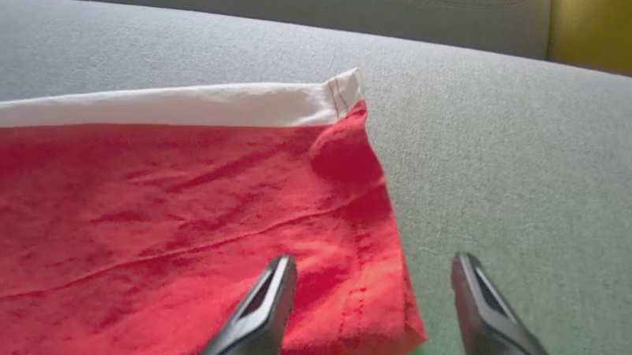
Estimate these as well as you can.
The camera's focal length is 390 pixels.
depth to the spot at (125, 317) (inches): 6.3
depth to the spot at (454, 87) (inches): 9.3
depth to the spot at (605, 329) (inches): 5.1
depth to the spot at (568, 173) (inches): 7.1
